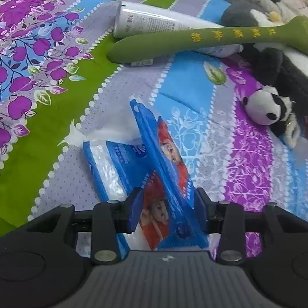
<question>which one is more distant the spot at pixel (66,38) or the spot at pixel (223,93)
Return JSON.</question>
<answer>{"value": "spot at pixel (223,93)"}</answer>
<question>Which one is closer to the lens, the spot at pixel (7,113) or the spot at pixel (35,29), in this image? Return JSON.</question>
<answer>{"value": "spot at pixel (7,113)"}</answer>
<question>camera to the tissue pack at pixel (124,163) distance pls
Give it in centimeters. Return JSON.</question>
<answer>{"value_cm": 19.1}</answer>
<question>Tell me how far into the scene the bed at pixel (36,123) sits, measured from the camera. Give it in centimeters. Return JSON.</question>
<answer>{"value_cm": 17.9}</answer>
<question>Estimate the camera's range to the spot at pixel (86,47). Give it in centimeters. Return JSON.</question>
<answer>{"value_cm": 25.3}</answer>
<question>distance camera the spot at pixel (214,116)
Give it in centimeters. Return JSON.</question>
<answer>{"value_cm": 28.4}</answer>
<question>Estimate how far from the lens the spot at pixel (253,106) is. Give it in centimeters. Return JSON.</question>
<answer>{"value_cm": 29.3}</answer>
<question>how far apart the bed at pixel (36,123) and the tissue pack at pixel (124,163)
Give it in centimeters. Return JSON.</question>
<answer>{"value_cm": 9.4}</answer>
